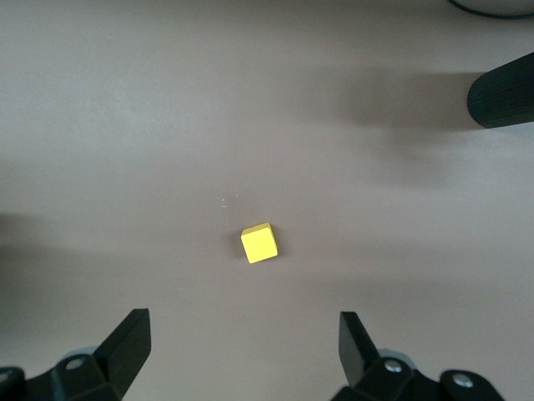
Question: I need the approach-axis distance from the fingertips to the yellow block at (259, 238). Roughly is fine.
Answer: Roughly 36 cm ahead of the tips.

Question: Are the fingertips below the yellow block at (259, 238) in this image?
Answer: Yep.

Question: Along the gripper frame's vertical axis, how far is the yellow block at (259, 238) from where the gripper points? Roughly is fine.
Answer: It's 4 cm down.

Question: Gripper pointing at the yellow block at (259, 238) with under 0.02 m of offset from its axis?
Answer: nope

